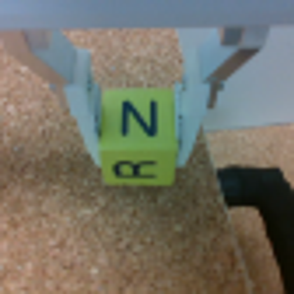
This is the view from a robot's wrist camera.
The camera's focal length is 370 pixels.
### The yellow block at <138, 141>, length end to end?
Looks like 5 cm.

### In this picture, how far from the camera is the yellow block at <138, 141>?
Roughly 17 cm from the viewpoint.

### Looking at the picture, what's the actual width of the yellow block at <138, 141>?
Something like 3 cm.

